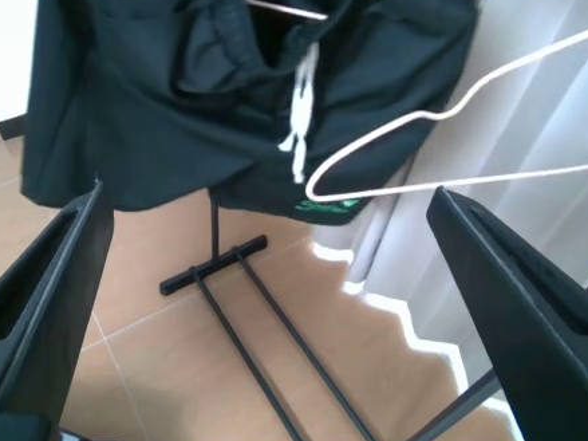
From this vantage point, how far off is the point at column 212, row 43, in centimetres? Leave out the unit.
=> 42.1
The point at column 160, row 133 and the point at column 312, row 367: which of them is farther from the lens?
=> point at column 312, row 367
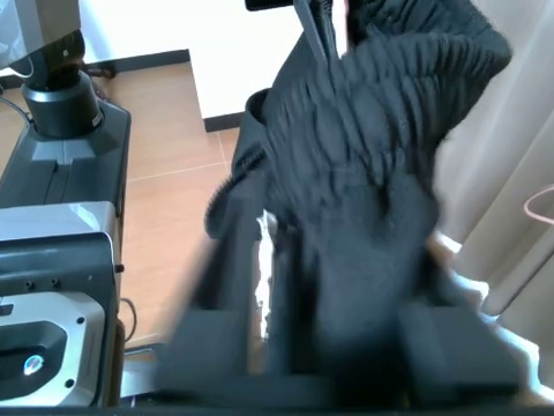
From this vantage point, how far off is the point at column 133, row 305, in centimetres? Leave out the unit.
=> 141.7
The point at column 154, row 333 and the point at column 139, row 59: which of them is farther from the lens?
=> point at column 139, row 59
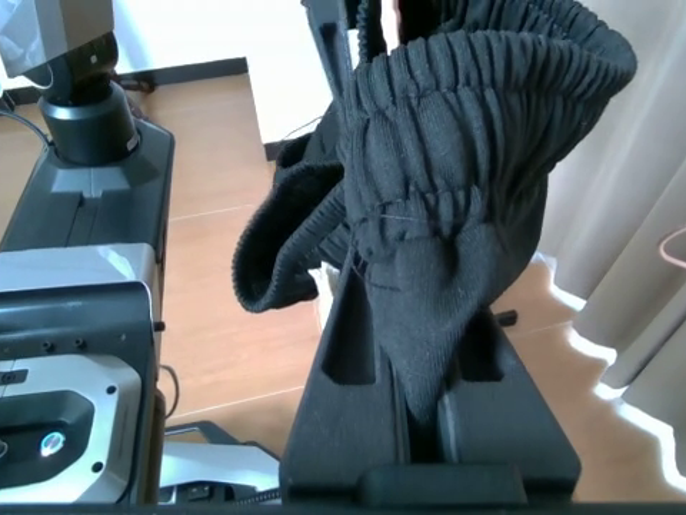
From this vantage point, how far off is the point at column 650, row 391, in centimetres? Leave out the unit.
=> 117.6
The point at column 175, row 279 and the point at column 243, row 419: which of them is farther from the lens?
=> point at column 175, row 279
